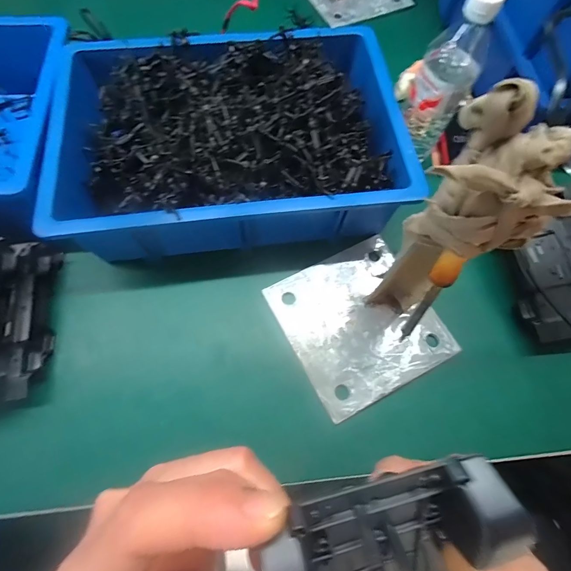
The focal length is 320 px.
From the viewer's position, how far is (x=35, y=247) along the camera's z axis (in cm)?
42.6

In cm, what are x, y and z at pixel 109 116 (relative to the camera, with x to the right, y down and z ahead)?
(-23.4, -22.4, 42.5)

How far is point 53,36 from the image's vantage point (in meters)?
0.468

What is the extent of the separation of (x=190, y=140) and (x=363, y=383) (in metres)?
0.357

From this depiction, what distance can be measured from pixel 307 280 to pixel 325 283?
0.025 m

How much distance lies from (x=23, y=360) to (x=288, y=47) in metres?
0.515

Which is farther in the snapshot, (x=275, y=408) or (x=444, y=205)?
(x=275, y=408)

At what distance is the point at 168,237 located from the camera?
0.436m

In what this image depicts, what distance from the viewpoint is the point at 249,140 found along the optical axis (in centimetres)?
38.6

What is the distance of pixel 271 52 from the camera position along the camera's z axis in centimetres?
41.9

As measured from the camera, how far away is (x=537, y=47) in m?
0.460

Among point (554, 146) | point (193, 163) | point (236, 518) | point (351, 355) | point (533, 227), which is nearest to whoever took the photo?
point (236, 518)

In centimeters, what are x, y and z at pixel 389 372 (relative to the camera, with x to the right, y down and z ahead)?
(13.3, 11.3, 40.7)

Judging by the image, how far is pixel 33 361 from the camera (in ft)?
1.251

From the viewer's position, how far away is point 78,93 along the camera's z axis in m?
0.441

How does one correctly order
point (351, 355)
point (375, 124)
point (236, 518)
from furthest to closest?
1. point (375, 124)
2. point (351, 355)
3. point (236, 518)

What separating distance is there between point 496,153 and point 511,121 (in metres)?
0.019

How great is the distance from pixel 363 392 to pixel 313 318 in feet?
0.368

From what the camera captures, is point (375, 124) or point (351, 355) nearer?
point (351, 355)

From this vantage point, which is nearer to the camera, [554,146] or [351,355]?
[554,146]

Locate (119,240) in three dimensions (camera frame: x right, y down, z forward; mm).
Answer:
(-231, -62, 439)

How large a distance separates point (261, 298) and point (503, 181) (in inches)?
12.01

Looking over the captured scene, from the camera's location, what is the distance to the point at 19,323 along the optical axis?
0.385 m
